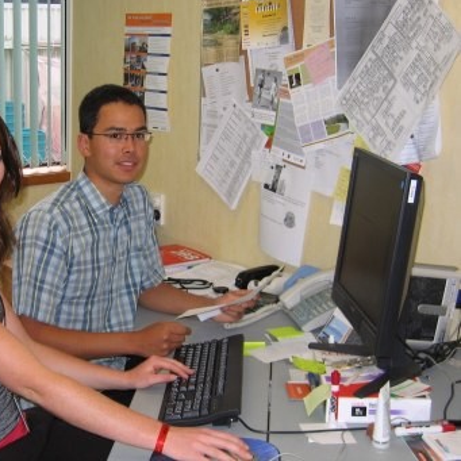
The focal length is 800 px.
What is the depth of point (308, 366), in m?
1.85
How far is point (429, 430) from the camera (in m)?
1.53
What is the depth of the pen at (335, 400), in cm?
157.9
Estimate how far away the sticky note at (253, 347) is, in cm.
202.9
